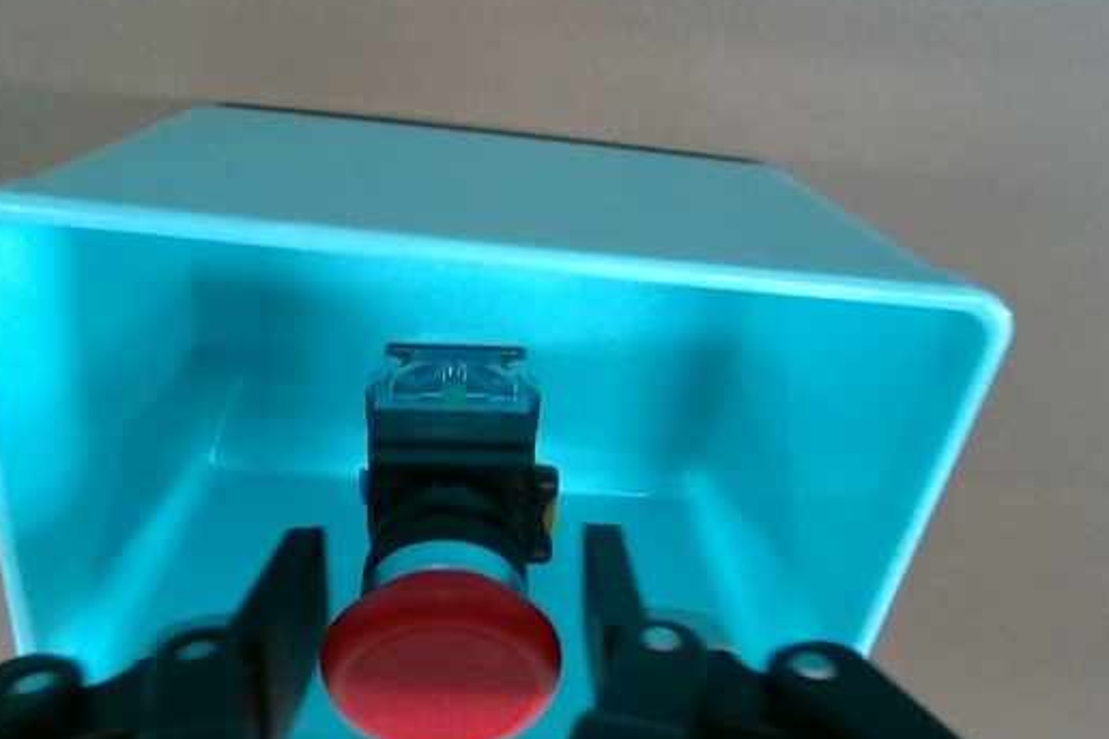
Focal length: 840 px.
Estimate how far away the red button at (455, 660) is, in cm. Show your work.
True span ≈ 3.7 cm
Edges: (321, 660), (559, 660)
Apparent span = 559 − 321 = 238 px
Depth = focal length × true span ÷ apparent span = 840 × 3.7 ÷ 238 = 13.1 cm
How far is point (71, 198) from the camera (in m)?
0.105
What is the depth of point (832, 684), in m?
0.103
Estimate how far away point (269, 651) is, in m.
0.122
